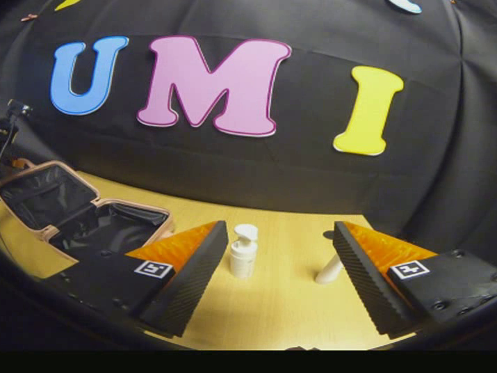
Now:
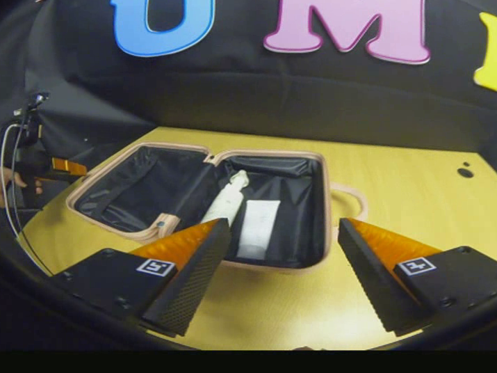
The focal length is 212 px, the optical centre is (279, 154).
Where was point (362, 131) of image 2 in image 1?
[227, 198]
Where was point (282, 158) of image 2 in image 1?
[147, 211]
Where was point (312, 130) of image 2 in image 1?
[184, 195]
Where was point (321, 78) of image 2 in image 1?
[182, 150]
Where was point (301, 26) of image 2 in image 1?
[163, 103]
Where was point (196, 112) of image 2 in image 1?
[104, 169]
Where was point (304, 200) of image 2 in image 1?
hidden
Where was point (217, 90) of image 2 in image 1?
[116, 153]
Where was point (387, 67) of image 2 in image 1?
[234, 139]
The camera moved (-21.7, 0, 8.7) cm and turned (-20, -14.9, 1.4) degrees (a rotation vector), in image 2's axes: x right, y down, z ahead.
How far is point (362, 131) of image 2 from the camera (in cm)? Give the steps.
Match in image 1: (227, 198)
Lens distortion: too large to triangulate
Depth ≈ 53.9 cm
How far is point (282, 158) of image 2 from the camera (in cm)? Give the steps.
Match in image 1: (147, 211)
Lens distortion: too large to triangulate
Depth ≈ 44.1 cm
